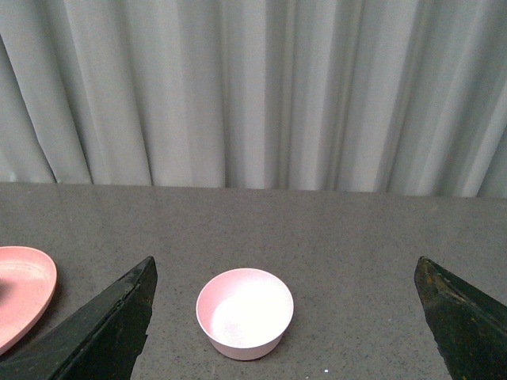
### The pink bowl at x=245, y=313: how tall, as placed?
Approximately 44mm.

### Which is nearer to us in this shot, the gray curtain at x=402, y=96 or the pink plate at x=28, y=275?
The pink plate.

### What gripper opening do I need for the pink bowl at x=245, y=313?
Approximately 117mm.

